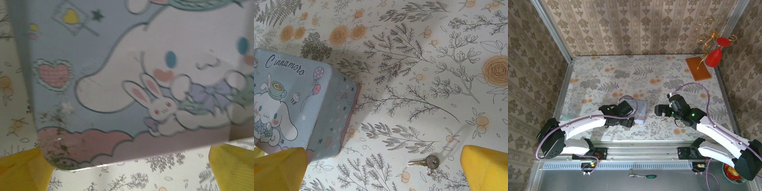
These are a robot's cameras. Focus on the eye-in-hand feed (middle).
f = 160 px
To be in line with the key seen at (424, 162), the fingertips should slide 5 centimetres right.
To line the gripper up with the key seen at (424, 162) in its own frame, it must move 9 centimetres down.
